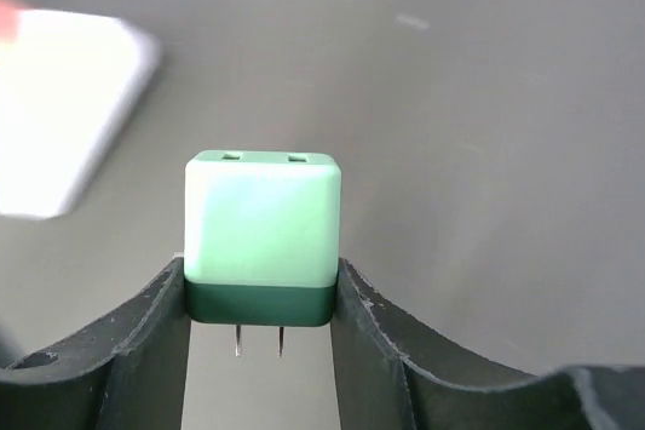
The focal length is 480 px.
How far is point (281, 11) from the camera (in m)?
0.290
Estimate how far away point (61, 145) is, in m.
0.280
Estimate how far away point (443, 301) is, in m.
0.229
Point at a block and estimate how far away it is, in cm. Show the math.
Position in the image: (260, 210)
Edges: (185, 236), (337, 240)
Size in the image = √((337 - 185)² + (240 - 236)²) = 152 px
True size ≈ 4.0 cm
Depth = focal length × true size / size in the image = 480 × 4.0 / 152 = 12.6 cm
